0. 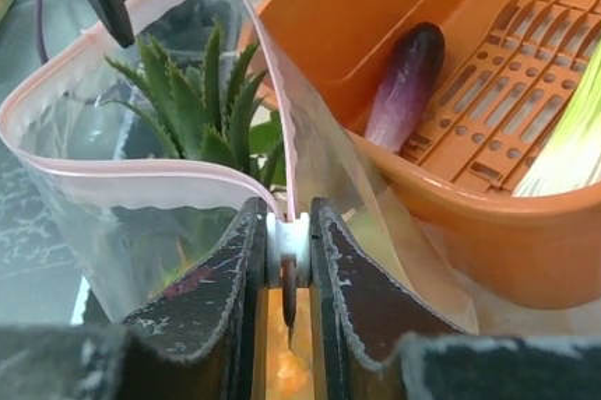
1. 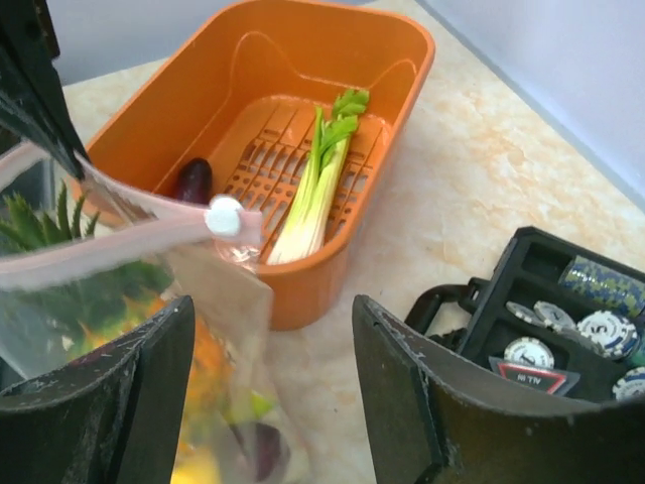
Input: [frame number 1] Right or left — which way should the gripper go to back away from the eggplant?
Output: right
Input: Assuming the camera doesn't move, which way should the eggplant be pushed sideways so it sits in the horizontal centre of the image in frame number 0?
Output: left
